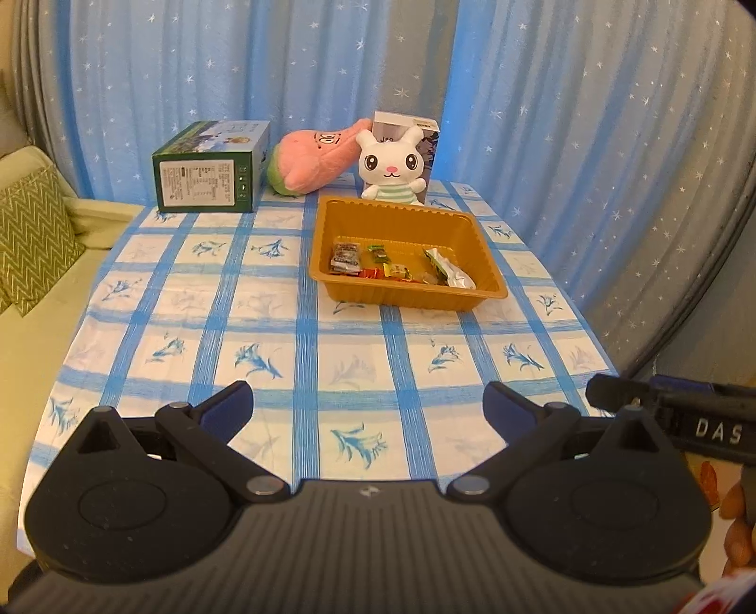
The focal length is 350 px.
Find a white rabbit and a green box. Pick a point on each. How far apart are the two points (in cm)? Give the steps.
White rabbit: at (392, 165), depth ≈ 60.8 cm
Green box: at (211, 167), depth ≈ 56.8 cm
Difference across the image ≈ 33.0 cm
Depth difference = 60.8 − 56.8 = 4.0 cm
Total distance = √(difference across the image² + depth difference²) = √(33.0² + 4.0²) = 33.2 cm
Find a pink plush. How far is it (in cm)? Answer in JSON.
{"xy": [308, 158], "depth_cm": 65.1}
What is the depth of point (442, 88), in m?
0.748
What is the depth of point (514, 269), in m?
0.620
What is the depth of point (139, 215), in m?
0.592
